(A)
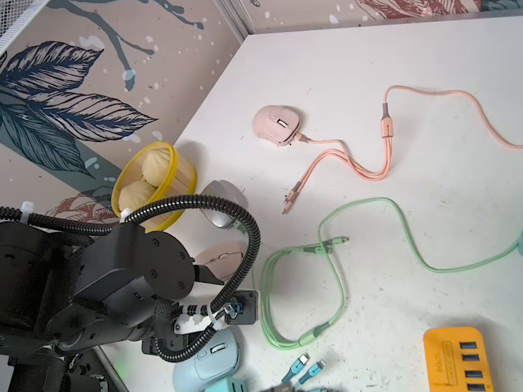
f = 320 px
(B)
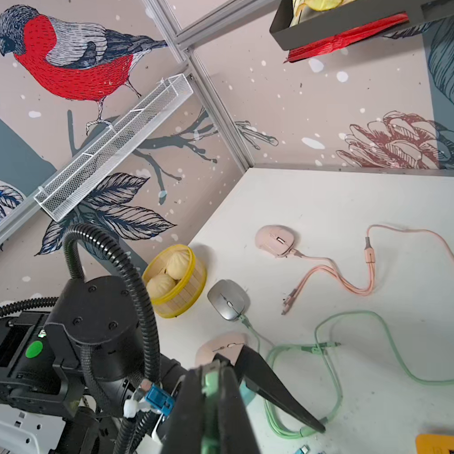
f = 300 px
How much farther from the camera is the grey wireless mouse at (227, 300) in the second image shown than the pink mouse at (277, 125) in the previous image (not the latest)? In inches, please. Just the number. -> 3.8
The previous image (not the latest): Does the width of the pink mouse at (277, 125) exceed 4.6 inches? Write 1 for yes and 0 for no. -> 0
